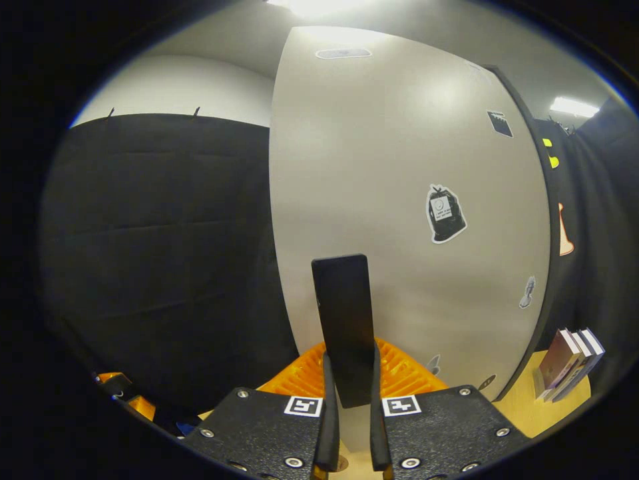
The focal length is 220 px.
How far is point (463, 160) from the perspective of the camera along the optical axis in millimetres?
119

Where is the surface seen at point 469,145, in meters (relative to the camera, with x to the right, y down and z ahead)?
(0.109, -0.083, 0.118)

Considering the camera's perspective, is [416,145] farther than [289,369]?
Yes

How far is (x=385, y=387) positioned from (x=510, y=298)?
13.1cm

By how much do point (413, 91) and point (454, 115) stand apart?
0.135ft

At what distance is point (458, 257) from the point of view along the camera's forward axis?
12.4 centimetres

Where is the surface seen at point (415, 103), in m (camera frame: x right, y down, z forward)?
(0.070, -0.124, 0.125)

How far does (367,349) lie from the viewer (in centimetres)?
10.7

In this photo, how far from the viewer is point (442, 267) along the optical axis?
12.7 centimetres

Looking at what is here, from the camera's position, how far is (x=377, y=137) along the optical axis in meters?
0.13

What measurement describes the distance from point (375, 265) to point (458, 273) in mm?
60

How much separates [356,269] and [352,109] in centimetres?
13.3

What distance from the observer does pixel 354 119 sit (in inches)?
5.30

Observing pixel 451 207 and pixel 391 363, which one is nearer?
pixel 391 363

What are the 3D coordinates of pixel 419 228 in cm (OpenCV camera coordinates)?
(6.5, -0.9, 12.9)

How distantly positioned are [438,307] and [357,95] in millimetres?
196

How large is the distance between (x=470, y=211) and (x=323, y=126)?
0.13 meters

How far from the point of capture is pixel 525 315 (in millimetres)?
109

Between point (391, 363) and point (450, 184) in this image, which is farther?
point (450, 184)

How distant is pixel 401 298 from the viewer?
0.436 feet

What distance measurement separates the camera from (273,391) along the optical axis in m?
0.07
